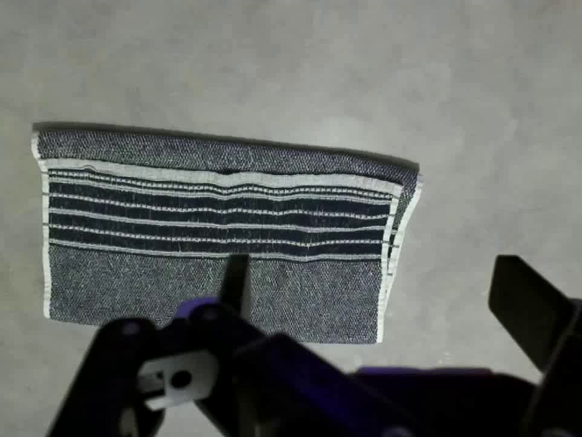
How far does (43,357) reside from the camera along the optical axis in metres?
0.613

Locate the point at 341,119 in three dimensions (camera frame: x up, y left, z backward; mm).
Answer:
(108, -55, -483)

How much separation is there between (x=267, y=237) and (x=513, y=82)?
1.034ft

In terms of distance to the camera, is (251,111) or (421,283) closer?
(251,111)

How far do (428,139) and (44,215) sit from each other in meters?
0.452

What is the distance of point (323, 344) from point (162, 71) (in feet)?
1.304

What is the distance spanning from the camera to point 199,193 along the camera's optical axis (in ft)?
1.645

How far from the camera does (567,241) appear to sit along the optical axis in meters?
0.554

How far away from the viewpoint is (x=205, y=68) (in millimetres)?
460

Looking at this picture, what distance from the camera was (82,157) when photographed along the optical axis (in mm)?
491

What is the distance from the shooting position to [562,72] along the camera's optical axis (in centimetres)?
46.8

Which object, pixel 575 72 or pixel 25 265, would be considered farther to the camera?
pixel 25 265

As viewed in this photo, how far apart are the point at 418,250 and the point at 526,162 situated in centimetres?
15.8

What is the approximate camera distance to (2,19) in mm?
437

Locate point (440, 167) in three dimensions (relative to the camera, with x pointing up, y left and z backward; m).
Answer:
(0.058, -0.171, -0.508)

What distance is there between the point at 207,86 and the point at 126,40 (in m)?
0.089

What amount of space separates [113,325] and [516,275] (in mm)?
122

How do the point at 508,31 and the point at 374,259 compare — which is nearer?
the point at 508,31

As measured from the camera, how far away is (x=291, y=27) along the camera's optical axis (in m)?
0.445

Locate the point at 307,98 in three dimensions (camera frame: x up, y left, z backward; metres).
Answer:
(0.128, -0.017, -0.473)

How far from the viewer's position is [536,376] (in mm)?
645
